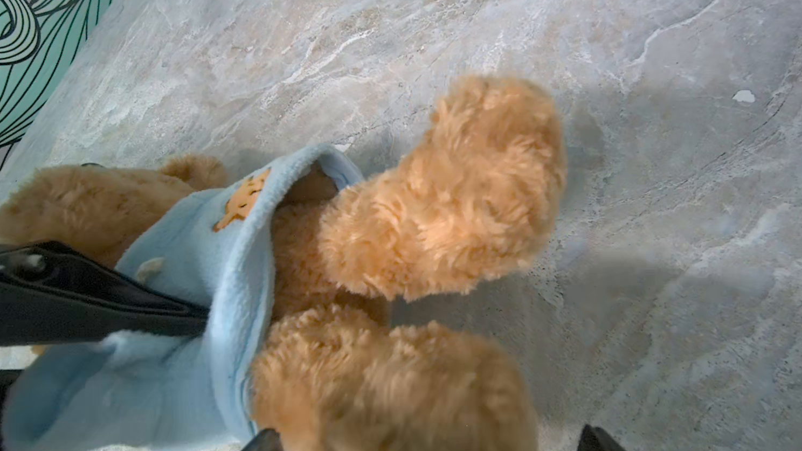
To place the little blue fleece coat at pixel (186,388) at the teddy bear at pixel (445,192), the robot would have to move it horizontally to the right in the image.
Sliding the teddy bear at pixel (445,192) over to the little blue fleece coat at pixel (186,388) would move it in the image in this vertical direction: down.
